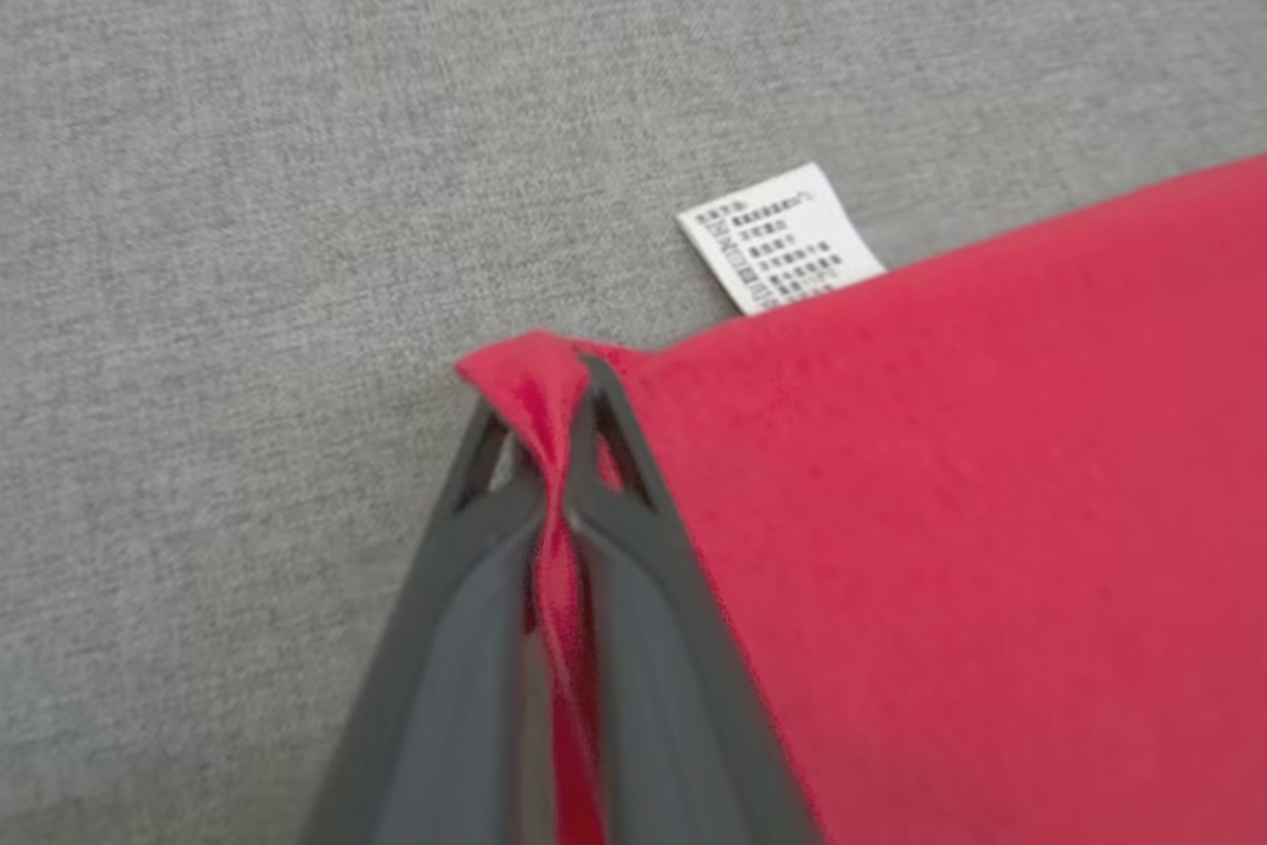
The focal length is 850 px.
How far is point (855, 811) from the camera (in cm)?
10.6
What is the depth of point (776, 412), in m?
0.125
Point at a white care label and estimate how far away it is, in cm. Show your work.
Location: (777, 237)
Opposite edges: (758, 184), (801, 297)
Apparent size = √((801 − 758)² + (297 − 184)²) = 121 px
Actual size ≈ 2.0 cm
Depth = focal length × actual size ÷ apparent size = 850 × 2.0 ÷ 121 = 14.0 cm
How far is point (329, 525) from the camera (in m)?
0.113
